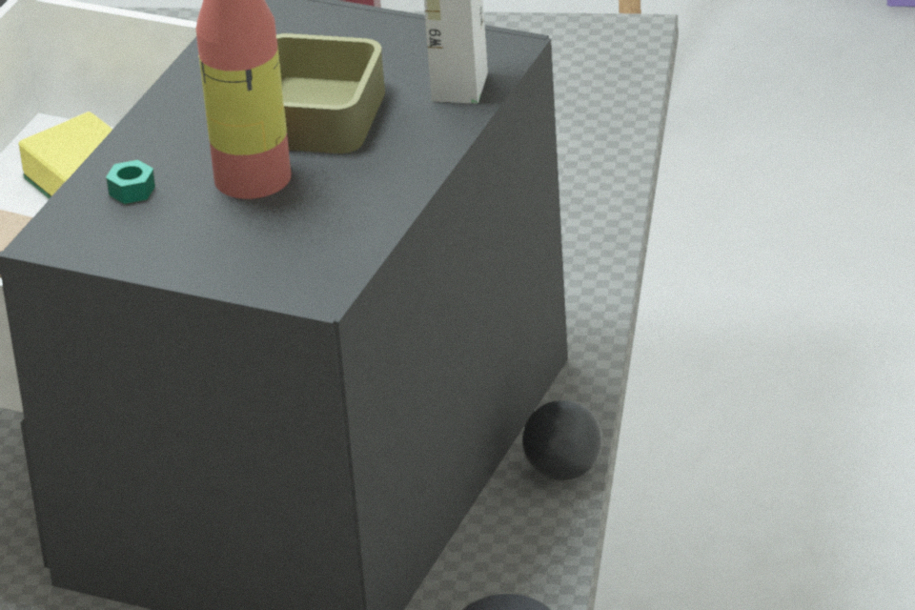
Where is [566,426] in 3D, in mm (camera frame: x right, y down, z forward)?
(89, 100, 2860)

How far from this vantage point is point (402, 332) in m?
2.665

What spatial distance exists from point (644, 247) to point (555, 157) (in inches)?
11.87

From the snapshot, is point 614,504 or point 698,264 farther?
point 698,264

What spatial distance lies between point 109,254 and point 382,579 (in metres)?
0.337

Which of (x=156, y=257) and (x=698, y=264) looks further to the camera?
(x=698, y=264)

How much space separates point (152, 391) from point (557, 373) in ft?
1.582

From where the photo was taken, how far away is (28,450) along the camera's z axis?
2764 millimetres

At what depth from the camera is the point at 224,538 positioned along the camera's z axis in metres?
2.716

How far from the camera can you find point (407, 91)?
2.798m

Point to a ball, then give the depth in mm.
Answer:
(562, 439), 2857 mm

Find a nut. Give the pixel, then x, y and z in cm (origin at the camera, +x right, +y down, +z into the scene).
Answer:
[131, 182], at (-25.1, -9.4, 268.2)

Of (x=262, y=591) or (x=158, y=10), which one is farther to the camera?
(x=158, y=10)

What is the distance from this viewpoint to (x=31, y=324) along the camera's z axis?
266.8cm

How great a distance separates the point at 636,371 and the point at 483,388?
1.194 meters

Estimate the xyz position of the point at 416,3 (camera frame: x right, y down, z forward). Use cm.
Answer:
(-5.6, -41.1, 475.0)

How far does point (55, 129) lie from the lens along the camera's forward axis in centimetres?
300.6

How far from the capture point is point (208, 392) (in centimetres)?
263.3

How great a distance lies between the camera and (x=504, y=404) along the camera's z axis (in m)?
2.909
